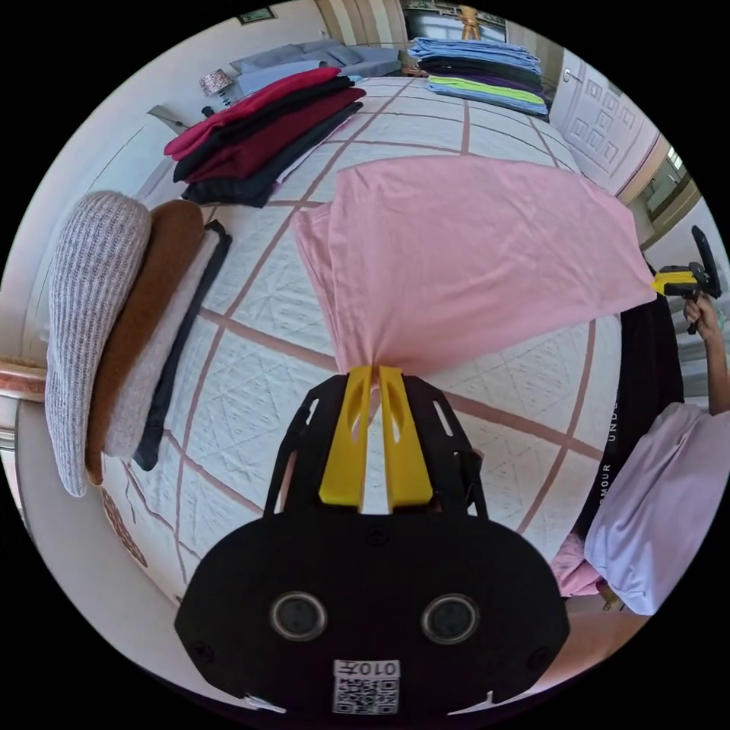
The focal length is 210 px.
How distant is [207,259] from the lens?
0.725 feet

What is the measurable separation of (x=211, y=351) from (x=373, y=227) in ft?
0.835

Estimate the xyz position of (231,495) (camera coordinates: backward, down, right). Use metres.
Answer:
(-0.212, 0.156, -0.172)

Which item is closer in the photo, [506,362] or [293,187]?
[506,362]

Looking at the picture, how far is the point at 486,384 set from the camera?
0.592 feet

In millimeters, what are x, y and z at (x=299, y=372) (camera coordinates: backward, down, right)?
(-213, 0, -69)

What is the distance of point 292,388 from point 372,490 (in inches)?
5.13

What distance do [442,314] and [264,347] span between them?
19.3cm

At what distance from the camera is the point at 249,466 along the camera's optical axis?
21.2cm

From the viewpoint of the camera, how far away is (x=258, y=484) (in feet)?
0.683

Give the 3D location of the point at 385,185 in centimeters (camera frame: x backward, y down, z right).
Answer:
(-21.8, -25.0, 2.5)

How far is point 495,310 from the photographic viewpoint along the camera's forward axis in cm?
18.3

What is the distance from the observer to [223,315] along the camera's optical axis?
23.6 cm

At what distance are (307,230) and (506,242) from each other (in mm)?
250

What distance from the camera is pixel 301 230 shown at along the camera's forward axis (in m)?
0.235

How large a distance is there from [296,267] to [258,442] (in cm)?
20.7

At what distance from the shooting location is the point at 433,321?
0.198 metres

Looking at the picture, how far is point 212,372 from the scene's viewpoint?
0.753ft

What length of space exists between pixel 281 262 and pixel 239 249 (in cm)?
9.4

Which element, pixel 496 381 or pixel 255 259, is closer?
pixel 496 381

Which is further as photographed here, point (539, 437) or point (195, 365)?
point (195, 365)
